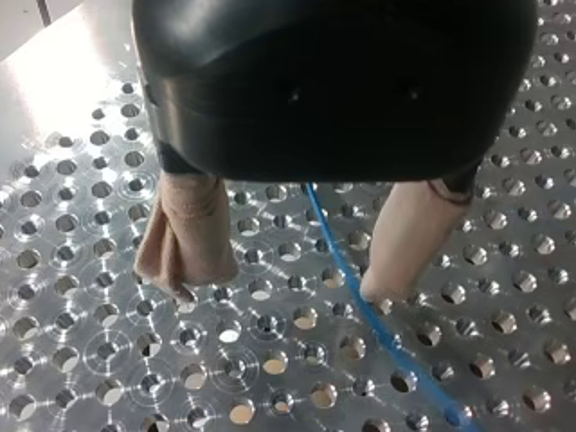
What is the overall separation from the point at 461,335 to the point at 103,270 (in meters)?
0.14

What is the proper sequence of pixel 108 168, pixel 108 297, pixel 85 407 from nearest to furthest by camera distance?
pixel 85 407
pixel 108 297
pixel 108 168

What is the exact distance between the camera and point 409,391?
18.7cm

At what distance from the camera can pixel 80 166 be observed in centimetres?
23.4

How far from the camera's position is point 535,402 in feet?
0.61

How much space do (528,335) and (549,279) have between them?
0.086 feet

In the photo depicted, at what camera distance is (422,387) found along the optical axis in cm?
18.7

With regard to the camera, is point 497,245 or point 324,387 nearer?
point 324,387

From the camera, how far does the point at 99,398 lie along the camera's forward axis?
0.596 ft

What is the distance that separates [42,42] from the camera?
274 mm

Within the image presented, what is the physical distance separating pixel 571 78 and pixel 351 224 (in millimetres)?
144

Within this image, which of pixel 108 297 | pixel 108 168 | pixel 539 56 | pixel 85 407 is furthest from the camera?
pixel 539 56

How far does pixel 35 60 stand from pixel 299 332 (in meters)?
0.19

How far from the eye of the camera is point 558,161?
244mm

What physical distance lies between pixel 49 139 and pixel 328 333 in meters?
0.15

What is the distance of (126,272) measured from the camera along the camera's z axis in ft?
0.68

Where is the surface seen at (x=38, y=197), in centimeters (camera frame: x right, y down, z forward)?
(-10.3, -0.8, 22.4)

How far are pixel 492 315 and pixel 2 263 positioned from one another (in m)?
0.18

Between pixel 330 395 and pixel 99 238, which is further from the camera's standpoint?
pixel 99 238

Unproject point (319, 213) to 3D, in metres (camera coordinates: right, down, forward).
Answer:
(0.013, -0.001, 0.224)

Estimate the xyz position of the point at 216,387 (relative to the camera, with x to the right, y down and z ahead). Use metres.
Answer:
(-0.024, 0.059, 0.185)

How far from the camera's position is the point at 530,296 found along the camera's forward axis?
0.682ft

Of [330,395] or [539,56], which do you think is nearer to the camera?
[330,395]
